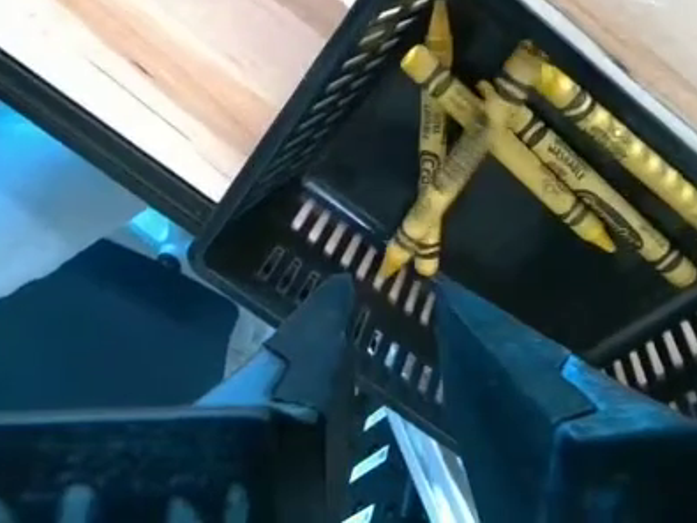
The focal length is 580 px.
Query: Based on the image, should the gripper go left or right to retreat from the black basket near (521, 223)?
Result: left
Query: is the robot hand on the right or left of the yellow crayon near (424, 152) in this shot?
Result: left
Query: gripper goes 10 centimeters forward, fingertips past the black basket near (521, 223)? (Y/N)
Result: Y
